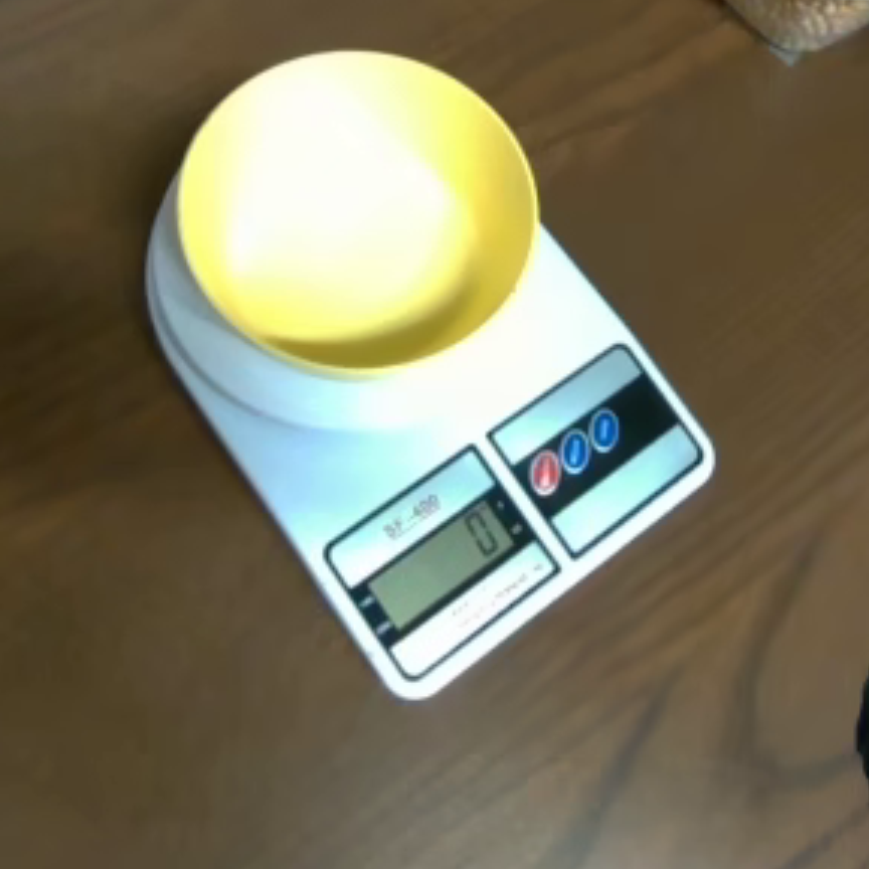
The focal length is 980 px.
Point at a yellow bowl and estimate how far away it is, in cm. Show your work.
Position in the image: (357, 182)
Edge pixels: (236, 89), (475, 328)
Apparent size = √((475 − 236)² + (328 − 89)²) = 338 px
Physical size ≈ 11.7 cm
Distance from the camera = focal length × physical size / apparent size = 980 × 11.7 / 338 = 33.9 cm
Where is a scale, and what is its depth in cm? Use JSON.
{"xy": [457, 478], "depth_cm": 35.6}
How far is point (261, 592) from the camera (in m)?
0.35
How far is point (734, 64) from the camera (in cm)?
46.9
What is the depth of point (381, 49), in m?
0.45
